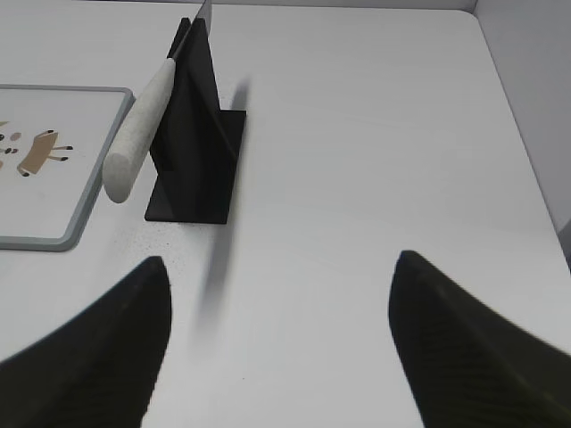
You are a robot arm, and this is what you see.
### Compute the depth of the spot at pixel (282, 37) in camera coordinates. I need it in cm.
about 61 centimetres

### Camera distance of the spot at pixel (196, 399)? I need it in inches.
about 13 inches

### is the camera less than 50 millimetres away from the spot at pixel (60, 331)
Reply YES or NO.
NO

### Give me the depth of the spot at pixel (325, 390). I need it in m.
about 0.33 metres

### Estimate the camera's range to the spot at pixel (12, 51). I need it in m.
about 0.58 metres

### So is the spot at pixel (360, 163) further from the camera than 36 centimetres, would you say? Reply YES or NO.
YES

